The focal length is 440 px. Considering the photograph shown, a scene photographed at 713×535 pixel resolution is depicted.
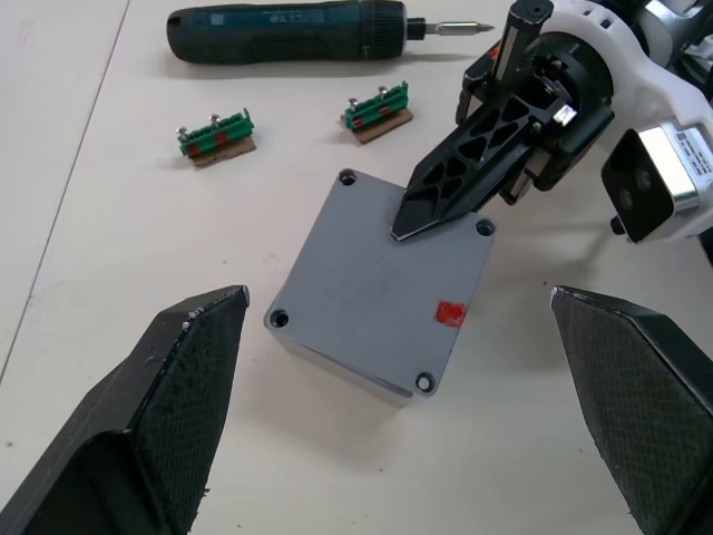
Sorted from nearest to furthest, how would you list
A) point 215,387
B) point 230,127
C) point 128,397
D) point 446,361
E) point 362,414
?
point 128,397
point 215,387
point 446,361
point 362,414
point 230,127

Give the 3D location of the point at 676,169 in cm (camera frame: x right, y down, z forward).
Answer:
(12.4, -3.8, 16.9)

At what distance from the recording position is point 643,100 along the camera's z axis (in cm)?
18.2

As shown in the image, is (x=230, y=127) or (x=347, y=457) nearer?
(x=347, y=457)

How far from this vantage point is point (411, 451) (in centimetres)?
20.4

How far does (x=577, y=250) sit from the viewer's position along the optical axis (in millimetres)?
257

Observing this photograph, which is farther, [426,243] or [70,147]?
[70,147]

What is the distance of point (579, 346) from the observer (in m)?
0.090

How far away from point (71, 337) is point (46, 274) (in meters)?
0.046

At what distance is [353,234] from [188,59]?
221 mm

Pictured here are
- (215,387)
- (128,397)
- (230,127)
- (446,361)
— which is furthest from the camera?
(230,127)

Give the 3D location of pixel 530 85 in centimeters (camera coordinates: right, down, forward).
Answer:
(7.3, -7.6, 18.4)

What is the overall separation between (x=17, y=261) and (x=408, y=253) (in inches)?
9.16

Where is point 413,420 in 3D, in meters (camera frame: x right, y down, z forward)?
(0.027, 0.074, 0.211)

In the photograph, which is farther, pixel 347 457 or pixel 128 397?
pixel 347 457

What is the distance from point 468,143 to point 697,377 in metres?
0.140

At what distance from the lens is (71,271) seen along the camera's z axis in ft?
0.826

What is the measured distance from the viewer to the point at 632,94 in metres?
0.183

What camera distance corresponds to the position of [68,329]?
9.25 inches

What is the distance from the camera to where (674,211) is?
16.8 centimetres

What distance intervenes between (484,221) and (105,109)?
0.283m

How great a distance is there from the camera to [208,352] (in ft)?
0.254

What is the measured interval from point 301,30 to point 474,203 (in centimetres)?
19.6
